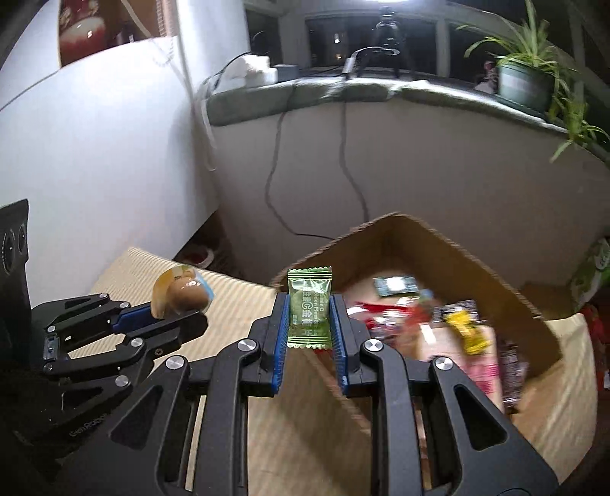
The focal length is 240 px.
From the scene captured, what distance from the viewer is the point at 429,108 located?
31.9 cm

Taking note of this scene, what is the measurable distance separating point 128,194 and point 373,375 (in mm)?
503

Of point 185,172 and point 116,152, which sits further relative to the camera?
point 185,172

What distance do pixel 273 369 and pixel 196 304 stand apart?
0.07 m

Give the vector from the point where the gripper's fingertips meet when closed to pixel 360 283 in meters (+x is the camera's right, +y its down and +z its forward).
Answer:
(0.058, 0.010, 0.124)

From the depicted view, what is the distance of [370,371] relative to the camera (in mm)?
67

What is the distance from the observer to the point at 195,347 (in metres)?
0.21

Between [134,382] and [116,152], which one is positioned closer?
[134,382]

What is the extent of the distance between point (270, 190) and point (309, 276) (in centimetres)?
45.0

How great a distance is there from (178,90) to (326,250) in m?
0.51

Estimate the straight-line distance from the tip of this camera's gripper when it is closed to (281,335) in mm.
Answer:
45

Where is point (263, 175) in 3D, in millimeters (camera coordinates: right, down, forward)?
(-101, -151, 526)

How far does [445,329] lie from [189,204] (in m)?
0.58

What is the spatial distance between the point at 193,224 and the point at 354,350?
588mm

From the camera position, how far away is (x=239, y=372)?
0.06m

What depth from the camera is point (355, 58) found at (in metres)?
0.35

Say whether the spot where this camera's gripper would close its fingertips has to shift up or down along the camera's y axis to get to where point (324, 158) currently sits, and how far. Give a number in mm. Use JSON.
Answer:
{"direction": "up", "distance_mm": 202}

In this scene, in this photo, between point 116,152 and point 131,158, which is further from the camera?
point 131,158

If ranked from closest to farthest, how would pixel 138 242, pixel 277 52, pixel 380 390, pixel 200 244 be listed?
pixel 380 390 < pixel 138 242 < pixel 200 244 < pixel 277 52

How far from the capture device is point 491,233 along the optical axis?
416 mm

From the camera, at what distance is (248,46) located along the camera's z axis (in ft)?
1.82

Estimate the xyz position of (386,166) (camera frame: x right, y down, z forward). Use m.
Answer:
(0.154, -0.144, 0.420)

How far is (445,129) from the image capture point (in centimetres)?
33.0

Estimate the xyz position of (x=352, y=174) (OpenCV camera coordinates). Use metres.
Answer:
(0.091, -0.133, 0.457)

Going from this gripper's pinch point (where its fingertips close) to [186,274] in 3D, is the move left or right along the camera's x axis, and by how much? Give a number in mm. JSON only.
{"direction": "left", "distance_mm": 71}

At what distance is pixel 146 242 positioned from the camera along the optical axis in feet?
1.41

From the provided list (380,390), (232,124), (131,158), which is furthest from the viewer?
(232,124)
